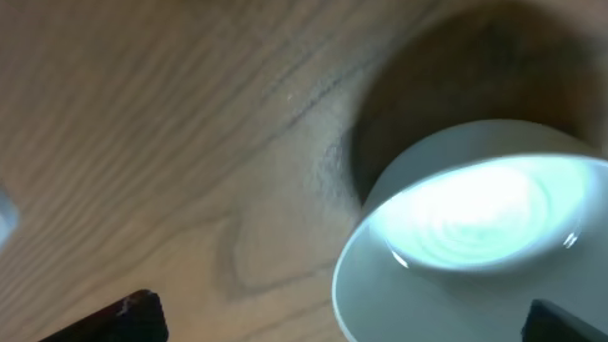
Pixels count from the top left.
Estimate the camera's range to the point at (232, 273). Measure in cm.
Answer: 21.6 cm.
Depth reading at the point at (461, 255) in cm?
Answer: 18.3 cm.
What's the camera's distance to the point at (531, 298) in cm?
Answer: 17.5 cm.
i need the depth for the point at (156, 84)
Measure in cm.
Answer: 16.1 cm.
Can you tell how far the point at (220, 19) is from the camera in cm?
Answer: 14.4 cm.
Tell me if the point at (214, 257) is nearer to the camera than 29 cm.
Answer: Yes.
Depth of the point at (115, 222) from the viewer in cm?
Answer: 20.7 cm.
